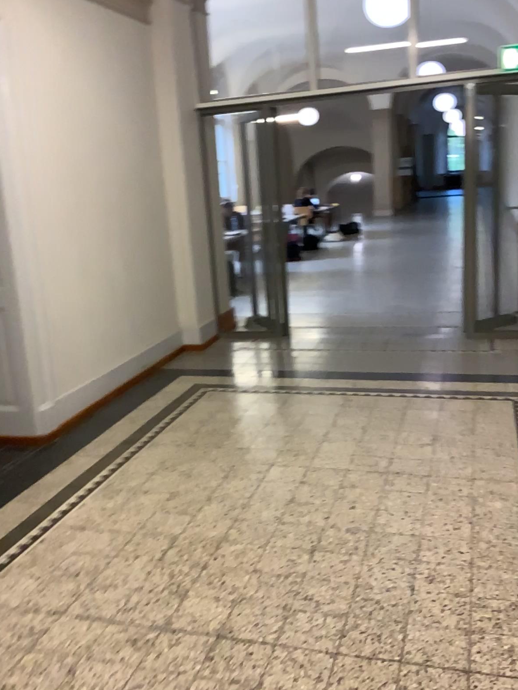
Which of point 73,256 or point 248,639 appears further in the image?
point 73,256

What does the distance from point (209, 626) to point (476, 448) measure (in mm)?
1973

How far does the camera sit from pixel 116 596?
266cm

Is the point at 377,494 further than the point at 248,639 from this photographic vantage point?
Yes

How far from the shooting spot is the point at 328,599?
2.56 metres

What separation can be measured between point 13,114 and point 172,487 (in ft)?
7.73

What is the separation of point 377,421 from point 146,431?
143cm

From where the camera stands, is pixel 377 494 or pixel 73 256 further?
pixel 73 256

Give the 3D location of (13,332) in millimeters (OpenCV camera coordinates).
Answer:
(-1476, -76, 4219)

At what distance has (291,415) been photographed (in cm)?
452

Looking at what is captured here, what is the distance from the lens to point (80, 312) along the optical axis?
4780mm

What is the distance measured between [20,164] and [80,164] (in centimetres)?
64

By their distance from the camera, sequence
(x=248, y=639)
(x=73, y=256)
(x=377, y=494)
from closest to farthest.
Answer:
1. (x=248, y=639)
2. (x=377, y=494)
3. (x=73, y=256)

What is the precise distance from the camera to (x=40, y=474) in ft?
12.7

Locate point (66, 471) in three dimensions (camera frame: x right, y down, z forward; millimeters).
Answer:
(-1055, 693, 3873)

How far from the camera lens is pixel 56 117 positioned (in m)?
4.46

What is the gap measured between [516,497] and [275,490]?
111 centimetres

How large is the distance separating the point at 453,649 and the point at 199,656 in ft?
2.65

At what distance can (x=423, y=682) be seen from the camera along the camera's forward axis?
83.9 inches

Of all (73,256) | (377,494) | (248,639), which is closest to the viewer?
(248,639)

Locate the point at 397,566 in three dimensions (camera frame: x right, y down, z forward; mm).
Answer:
(530, 851, 2742)

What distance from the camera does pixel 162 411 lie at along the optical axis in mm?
4751

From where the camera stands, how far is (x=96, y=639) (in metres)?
2.41
